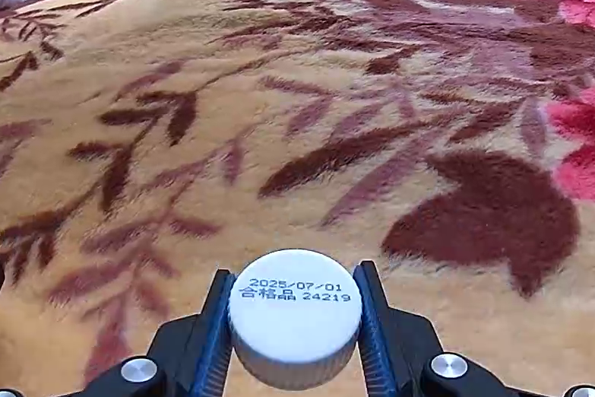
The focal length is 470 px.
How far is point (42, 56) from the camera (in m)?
0.409
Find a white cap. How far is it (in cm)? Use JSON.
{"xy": [293, 303], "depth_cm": 10.0}
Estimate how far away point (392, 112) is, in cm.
28.2
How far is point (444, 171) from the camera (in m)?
0.244
